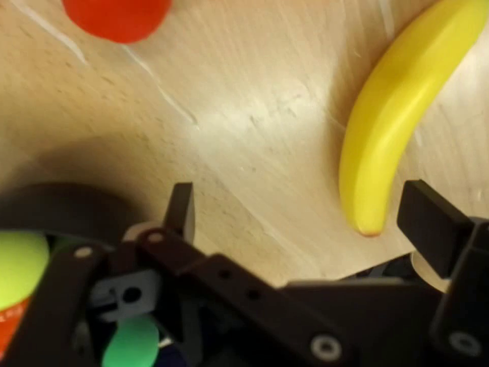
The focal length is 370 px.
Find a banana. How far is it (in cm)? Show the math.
Pixel: (419, 61)
Edges: (365, 84), (423, 114)
Size in the image = sqrt((423 - 365)^2 + (114 - 84)^2) = 65 px
True size: about 3.4 cm
Depth = focal length * true size / size in the image = 370 * 3.4 / 65 = 19.4 cm
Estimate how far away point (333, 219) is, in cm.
31.1
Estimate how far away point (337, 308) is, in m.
0.086
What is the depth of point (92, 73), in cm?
20.4
